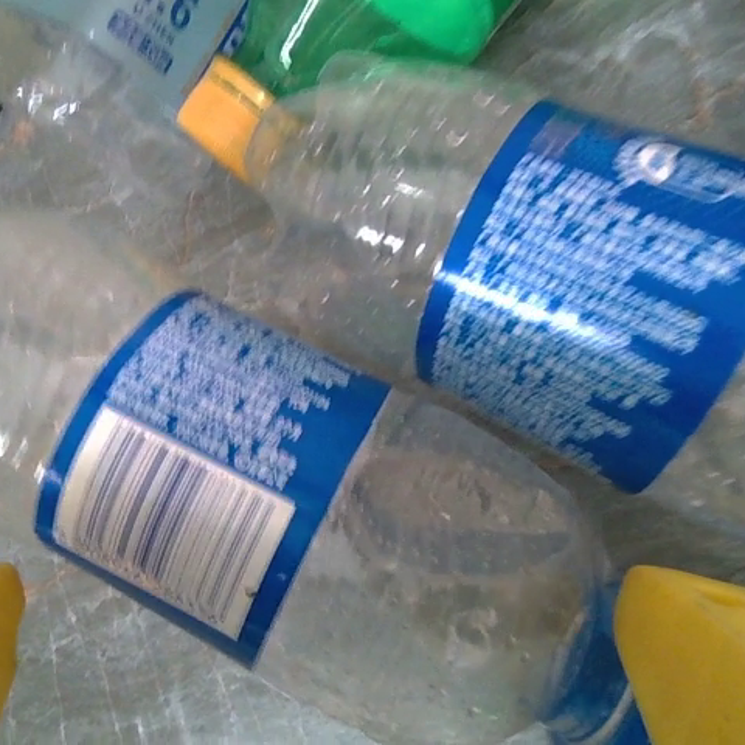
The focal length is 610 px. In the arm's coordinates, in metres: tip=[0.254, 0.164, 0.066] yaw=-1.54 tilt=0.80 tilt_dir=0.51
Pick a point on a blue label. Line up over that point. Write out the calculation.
Blue label: pixel (615, 270)
Going straight down, the gripper lands at: (322, 595)
Error right in the image ≈ 0.045 m
Error up in the image ≈ 0.044 m
Image right, in the arm's axes = (cos(yaw), sin(yaw)) = (cos(-1.54), sin(-1.54)) = (0.031, -1.000)
Image up, in the arm's axes = (-sin(yaw), cos(yaw)) = (1.000, 0.031)
Move = error right × image right + error up × image up = 0.045 × (0.031, -1.000) + 0.044 × (1.000, 0.031) = (0.045, -0.044) m
New position = tip + move = (0.254, 0.164) + (0.045, -0.044) = (0.299, 0.120) m
Length of the move = √(0.045² + (-0.044)²) = 0.063 m
Lined up before the move (within 0.02 m)? 0.063 ≥ 0.02, so no
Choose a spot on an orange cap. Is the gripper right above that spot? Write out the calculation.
Orange cap: pixel (222, 112)
Going straight down, the gripper lands at: (322, 595)
Error right in the image ≈ -0.027 m
Error up in the image ≈ 0.098 m
Image right, in the arm's axes = (cos(yaw), sin(yaw)) = (cos(-1.54), sin(-1.54)) = (0.031, -1.000)
Image up, in the arm's axes = (-sin(yaw), cos(yaw)) = (1.000, 0.031)
Move = error right × image right + error up × image up = -0.027 × (0.031, -1.000) + 0.098 × (1.000, 0.031) = (0.097, 0.030) m
New position = tip + move = (0.254, 0.164) + (0.097, 0.030) = (0.351, 0.194) m
Length of the move = √(0.097² + 0.030²) = 0.102 m
Lined up (within 0.02 m)? 0.102 ≥ 0.02, so no
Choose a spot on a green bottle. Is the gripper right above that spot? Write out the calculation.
Green bottle: pixel (294, 34)
Going straight down, the gripper lands at: (322, 595)
Error right in the image ≈ -0.010 m
Error up in the image ≈ 0.111 m
Image right, in the arm's axes = (cos(yaw), sin(yaw)) = (cos(-1.54), sin(-1.54)) = (0.031, -1.000)
Image up, in the arm's axes = (-sin(yaw), cos(yaw)) = (1.000, 0.031)
Move = error right × image right + error up × image up = -0.010 × (0.031, -1.000) + 0.111 × (1.000, 0.031) = (0.111, 0.013) m
New position = tip + move = (0.254, 0.164) + (0.111, 0.013) = (0.365, 0.177) m
Length of the move = √(0.111² + 0.013²) = 0.112 m
Lined up (within 0.02 m)? 0.112 ≥ 0.02, so no
